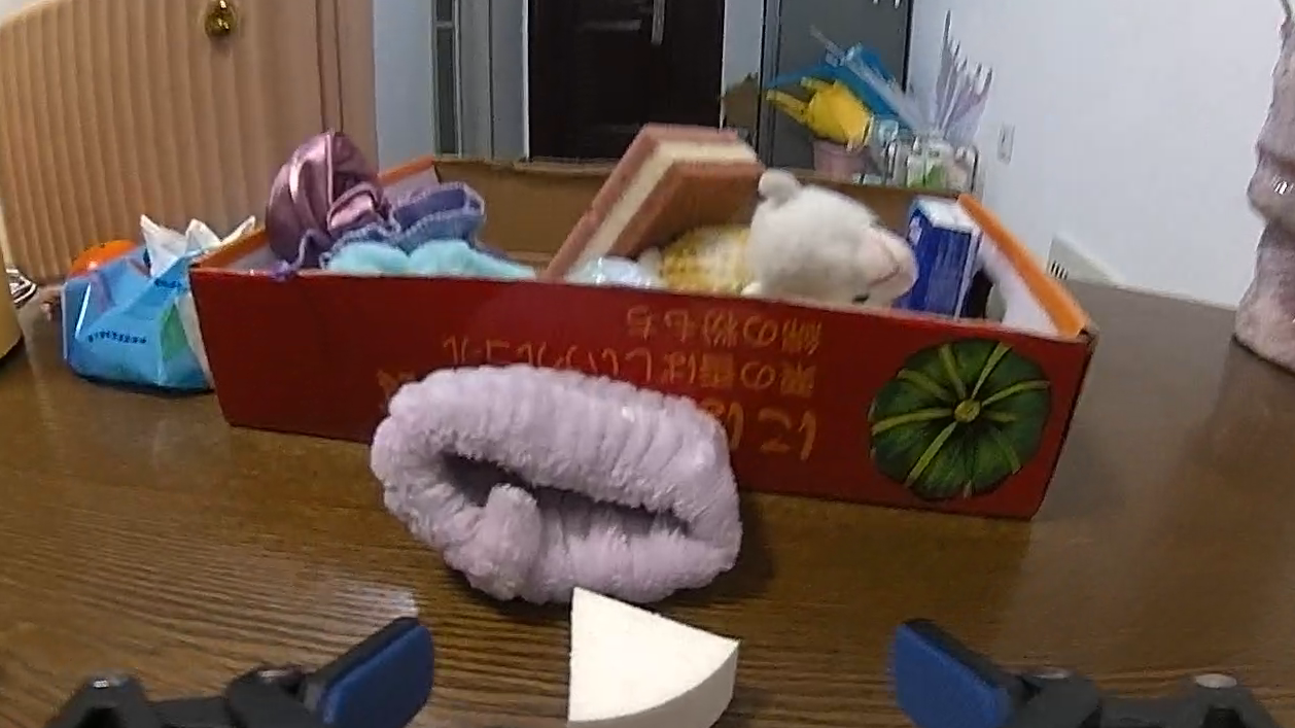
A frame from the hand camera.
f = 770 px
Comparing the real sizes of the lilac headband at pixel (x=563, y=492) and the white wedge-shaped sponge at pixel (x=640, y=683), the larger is the lilac headband.
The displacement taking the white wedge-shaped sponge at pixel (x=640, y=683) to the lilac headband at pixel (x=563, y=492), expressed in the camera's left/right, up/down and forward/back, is 2.3 cm to the left, 3.7 cm up and 5.2 cm forward.
